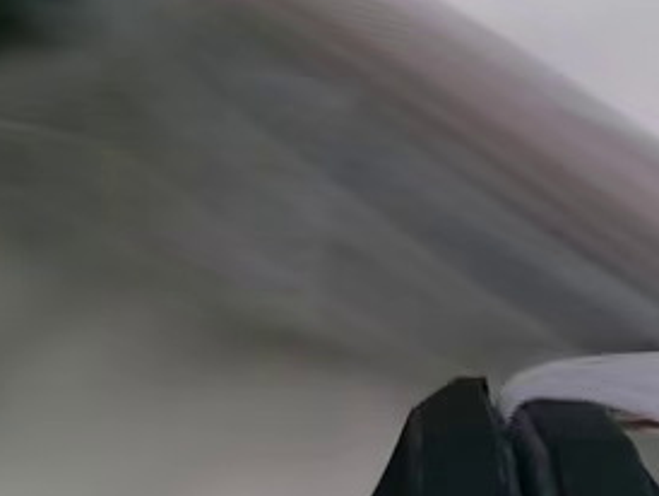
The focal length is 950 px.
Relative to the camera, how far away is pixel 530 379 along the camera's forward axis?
0.083 m

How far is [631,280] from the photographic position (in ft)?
0.292

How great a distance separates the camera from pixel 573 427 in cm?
7.5

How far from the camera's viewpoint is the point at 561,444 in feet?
0.239
